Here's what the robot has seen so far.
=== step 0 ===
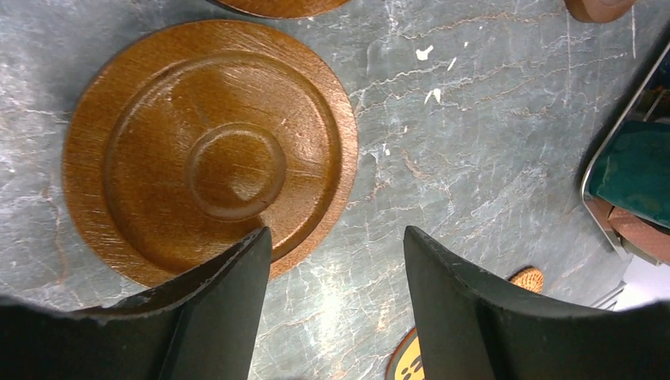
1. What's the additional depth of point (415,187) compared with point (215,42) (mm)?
95 millimetres.
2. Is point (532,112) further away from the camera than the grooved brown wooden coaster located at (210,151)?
Yes.
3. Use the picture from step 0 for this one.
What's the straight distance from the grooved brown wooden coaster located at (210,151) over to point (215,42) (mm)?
37 millimetres.
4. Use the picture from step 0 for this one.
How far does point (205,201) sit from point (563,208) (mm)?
348 millimetres.
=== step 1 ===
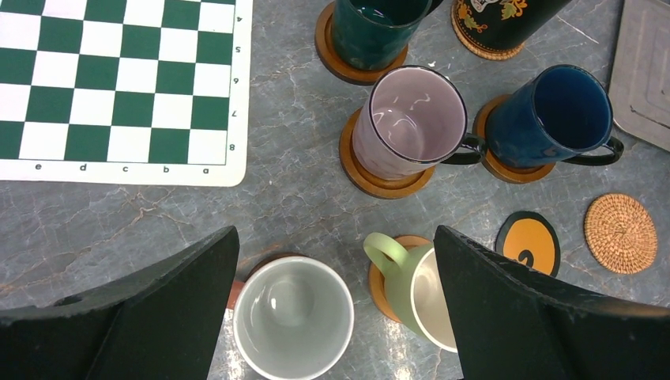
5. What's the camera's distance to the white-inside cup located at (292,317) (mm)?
321 millimetres.
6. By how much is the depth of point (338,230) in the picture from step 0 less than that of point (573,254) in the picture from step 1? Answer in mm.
214 millimetres.
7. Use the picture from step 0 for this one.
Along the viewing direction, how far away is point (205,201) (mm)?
130 millimetres.
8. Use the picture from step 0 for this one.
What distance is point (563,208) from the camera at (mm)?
342 millimetres.
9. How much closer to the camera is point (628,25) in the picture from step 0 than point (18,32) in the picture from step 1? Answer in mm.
67 millimetres.
